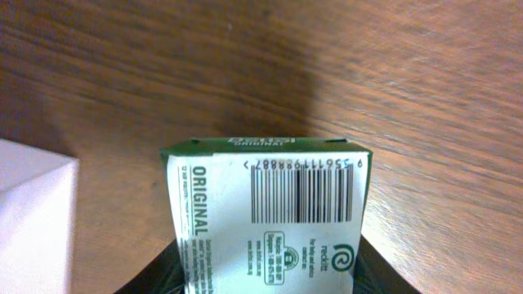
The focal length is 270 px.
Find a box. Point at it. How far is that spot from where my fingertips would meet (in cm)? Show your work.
Where the fingertips would meet: at (258, 243), depth ≈ 9.5 cm
Box: at (267, 193), depth ≈ 6.6 cm
Forward = object depth − fingertip depth = 6.6 − 9.5 = -2.9 cm
Right of the fingertips ≈ 0.2 cm
Down from the fingertips ≈ -2.3 cm
Total distance = √(forward² + right² + down²) = √((-2.9)² + 0.2² + (-2.3)²) = 3.7 cm
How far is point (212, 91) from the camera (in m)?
0.105
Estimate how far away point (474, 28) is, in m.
0.096
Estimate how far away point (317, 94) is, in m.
0.104
